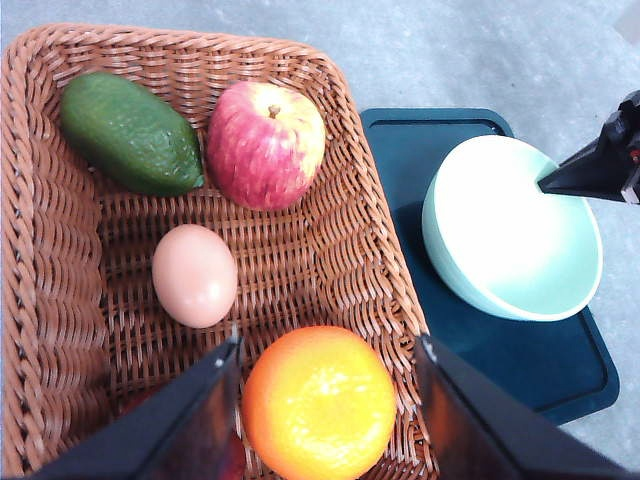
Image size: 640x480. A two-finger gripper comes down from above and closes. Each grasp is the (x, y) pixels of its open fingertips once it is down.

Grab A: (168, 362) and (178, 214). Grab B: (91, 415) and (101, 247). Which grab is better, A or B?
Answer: A

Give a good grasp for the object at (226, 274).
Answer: [[130, 282], [250, 285]]

